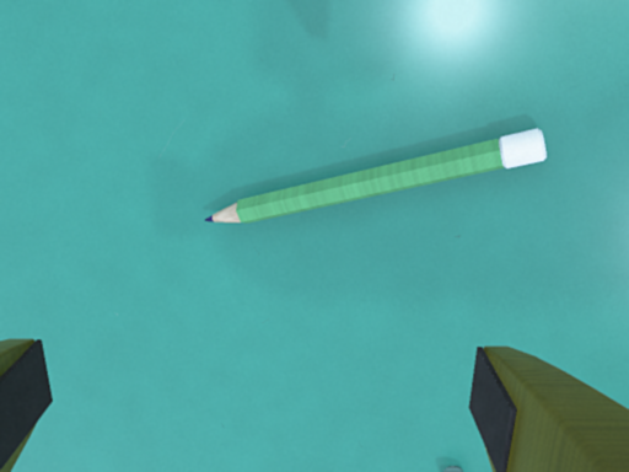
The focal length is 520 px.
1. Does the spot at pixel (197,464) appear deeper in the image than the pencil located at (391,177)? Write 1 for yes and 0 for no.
1
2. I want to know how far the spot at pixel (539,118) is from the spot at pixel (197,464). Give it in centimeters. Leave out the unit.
27.2
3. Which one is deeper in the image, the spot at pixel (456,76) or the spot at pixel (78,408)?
spot at pixel (78,408)
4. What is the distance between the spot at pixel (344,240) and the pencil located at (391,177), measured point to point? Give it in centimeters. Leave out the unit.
4.0
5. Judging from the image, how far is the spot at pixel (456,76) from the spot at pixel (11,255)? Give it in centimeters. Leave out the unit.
24.3
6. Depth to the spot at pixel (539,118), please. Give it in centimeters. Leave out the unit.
17.6
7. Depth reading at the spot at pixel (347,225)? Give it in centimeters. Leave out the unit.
21.5
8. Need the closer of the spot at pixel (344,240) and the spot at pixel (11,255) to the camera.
spot at pixel (344,240)
